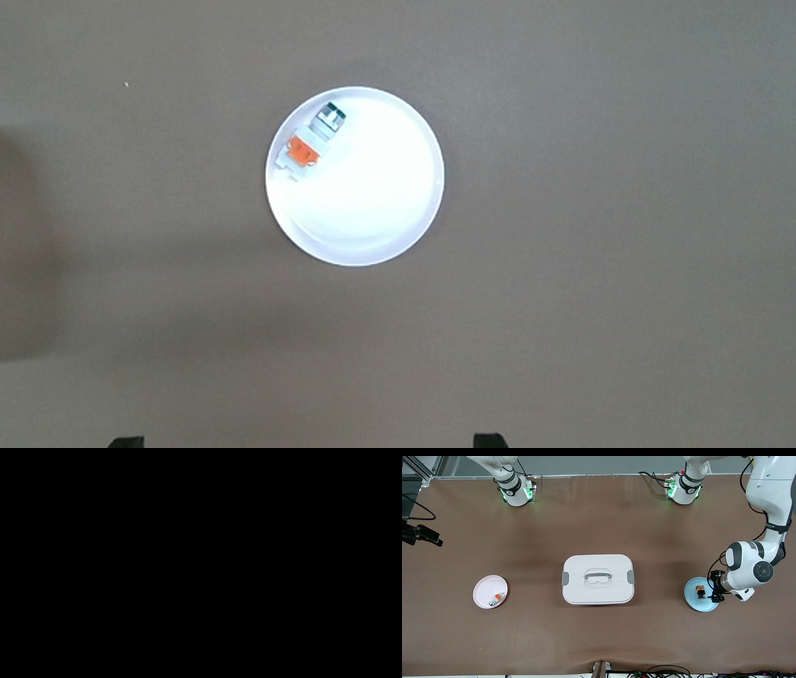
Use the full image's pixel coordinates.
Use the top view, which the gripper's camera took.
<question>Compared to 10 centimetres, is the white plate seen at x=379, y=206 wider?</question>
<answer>Yes</answer>
